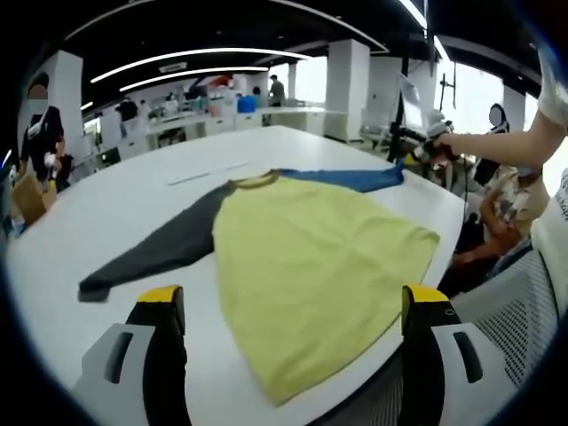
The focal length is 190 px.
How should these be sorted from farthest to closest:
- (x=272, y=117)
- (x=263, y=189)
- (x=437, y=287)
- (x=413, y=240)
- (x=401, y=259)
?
(x=272, y=117)
(x=263, y=189)
(x=413, y=240)
(x=401, y=259)
(x=437, y=287)

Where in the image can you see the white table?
(107,214)

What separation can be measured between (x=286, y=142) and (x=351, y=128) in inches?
136.92

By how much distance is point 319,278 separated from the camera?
23.6 centimetres

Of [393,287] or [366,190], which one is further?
[366,190]

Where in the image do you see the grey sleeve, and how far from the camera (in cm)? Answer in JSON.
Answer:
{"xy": [152, 253], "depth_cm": 23.9}

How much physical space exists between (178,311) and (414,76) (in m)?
4.952

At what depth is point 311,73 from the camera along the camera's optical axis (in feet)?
14.046

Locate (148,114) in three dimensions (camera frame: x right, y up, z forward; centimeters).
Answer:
(-395.4, 261.8, 356.9)

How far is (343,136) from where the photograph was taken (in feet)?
12.079

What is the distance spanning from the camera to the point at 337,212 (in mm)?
356

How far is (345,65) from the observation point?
3012 mm

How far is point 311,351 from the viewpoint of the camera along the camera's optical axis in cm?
15.3

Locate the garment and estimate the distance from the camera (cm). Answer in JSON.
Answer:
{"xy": [311, 257], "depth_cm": 26.4}

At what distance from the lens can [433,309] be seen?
6.7cm

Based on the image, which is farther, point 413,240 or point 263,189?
point 263,189

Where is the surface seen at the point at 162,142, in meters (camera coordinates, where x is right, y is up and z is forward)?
(-3.141, 1.639, 3.586)

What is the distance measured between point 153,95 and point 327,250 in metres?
6.589

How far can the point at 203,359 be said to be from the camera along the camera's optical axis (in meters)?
0.134

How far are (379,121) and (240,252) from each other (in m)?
4.808
